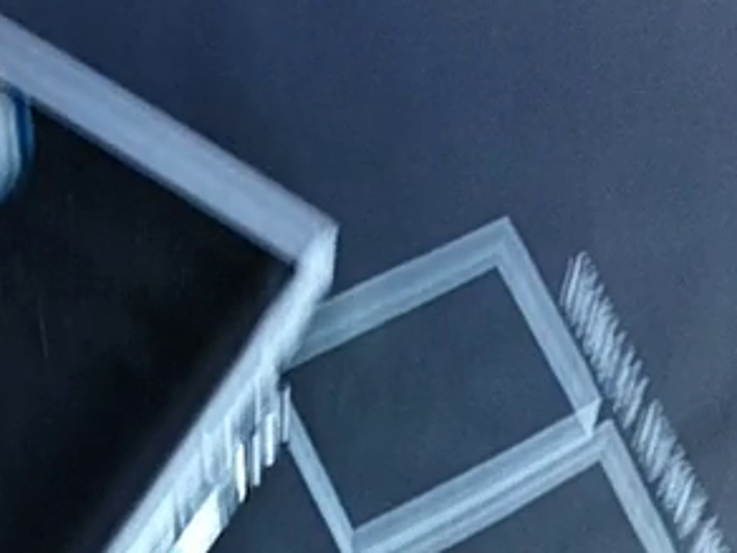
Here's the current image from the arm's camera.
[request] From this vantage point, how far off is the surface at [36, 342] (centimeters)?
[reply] 24.7 cm.
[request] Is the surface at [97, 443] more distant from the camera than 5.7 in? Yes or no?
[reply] Yes.
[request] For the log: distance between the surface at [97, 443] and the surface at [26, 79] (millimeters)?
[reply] 117 mm.
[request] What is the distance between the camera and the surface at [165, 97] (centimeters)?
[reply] 29.1 cm.
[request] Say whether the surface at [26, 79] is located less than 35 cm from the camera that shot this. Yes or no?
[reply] Yes.
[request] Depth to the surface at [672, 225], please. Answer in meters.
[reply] 0.304 m.
